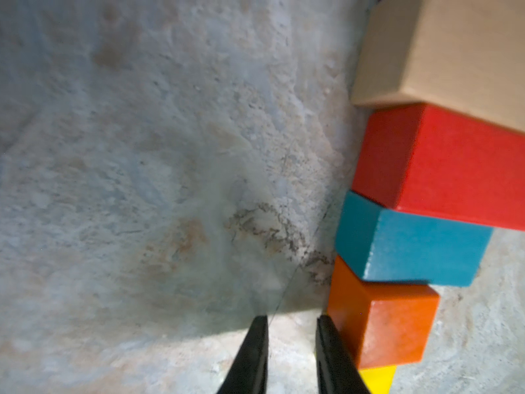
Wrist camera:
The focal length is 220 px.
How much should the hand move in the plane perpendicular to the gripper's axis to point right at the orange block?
Right by 33 mm and up by 18 mm.

